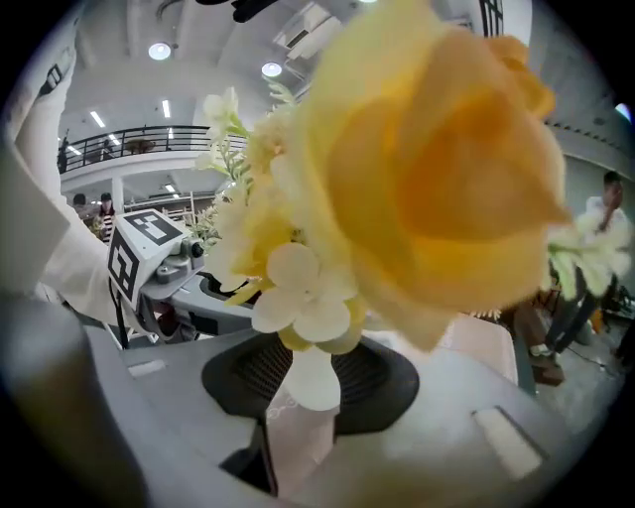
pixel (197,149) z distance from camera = 3.19 m
